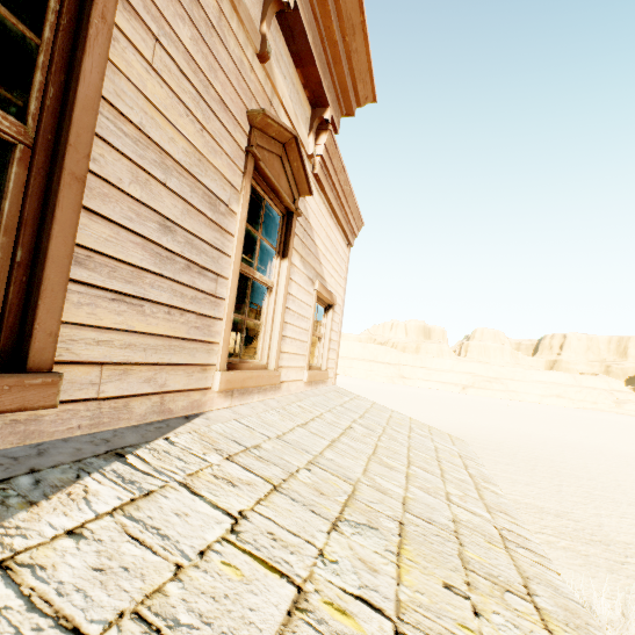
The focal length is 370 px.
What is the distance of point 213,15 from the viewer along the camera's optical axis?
2282 mm

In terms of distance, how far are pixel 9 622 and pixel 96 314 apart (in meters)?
1.15

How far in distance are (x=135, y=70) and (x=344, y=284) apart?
5.36 m

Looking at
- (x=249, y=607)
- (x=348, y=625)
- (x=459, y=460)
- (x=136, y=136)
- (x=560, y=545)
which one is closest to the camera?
(x=249, y=607)

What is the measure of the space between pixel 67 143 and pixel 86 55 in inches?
14.8

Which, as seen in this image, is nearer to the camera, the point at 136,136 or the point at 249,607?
the point at 249,607

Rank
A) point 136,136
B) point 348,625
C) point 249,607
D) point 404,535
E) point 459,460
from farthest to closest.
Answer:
1. point 459,460
2. point 404,535
3. point 136,136
4. point 348,625
5. point 249,607

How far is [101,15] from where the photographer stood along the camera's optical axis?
4.88 ft

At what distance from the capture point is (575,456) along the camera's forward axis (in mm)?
25667

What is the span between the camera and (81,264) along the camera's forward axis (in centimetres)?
151

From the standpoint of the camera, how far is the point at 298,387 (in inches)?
185

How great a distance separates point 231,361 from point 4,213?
201cm

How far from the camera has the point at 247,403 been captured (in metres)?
3.24

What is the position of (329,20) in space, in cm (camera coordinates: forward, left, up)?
(351, -9, 276)

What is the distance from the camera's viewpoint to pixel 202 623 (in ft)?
2.98

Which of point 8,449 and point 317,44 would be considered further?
point 317,44

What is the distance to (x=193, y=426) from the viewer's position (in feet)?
7.20

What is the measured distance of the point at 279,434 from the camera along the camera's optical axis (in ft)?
8.94

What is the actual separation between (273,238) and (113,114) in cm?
230

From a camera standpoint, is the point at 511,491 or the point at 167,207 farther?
the point at 511,491

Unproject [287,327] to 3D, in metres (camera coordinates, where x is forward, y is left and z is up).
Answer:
(4.09, 0.35, -0.12)

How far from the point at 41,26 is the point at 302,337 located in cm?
367

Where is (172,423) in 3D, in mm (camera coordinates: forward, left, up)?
(2116, 855, -621)
